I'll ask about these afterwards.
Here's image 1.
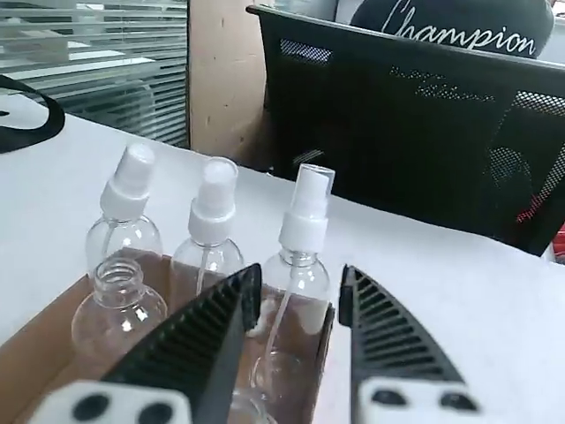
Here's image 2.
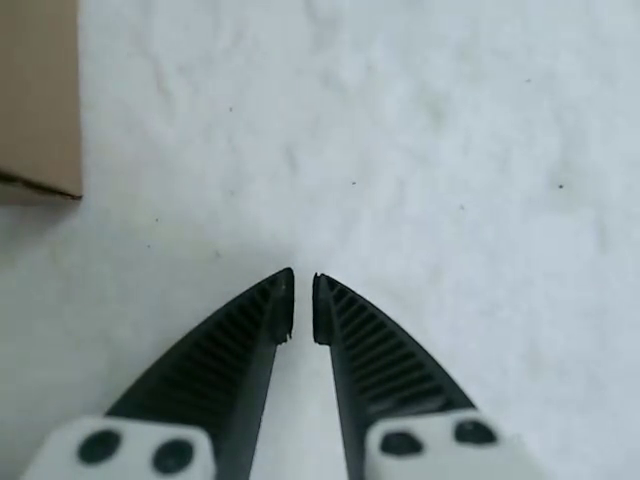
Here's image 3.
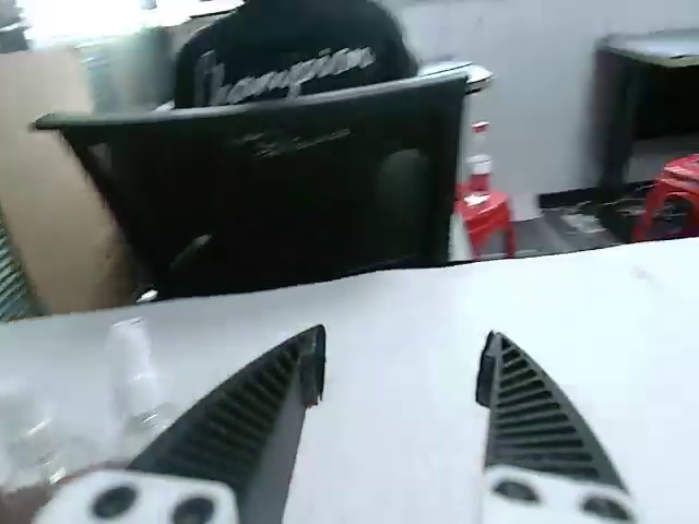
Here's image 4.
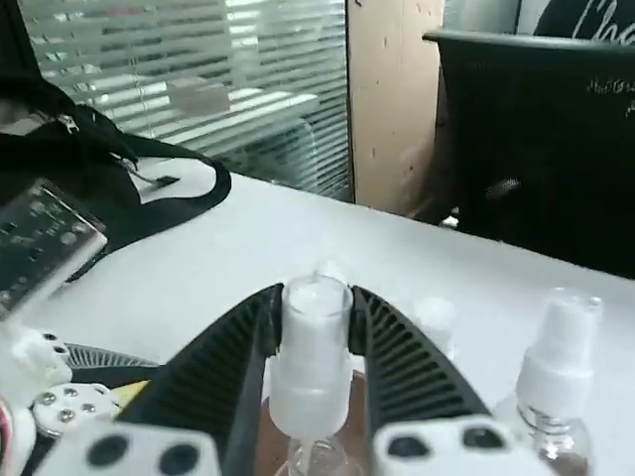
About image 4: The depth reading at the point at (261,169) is 1.005 metres.
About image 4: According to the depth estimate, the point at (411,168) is 1.381 metres from the camera.
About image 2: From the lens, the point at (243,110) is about 0.180 metres away.
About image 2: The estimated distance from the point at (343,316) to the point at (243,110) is 0.102 metres.
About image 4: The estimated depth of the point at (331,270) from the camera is 0.456 metres.
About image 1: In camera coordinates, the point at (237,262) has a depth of 0.226 metres.
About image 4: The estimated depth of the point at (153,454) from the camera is 0.071 metres.
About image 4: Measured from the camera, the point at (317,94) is 1.052 metres away.
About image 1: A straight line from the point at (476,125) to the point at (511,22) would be 0.281 metres long.
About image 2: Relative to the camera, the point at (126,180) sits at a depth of 0.171 metres.
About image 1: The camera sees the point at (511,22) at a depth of 0.637 metres.
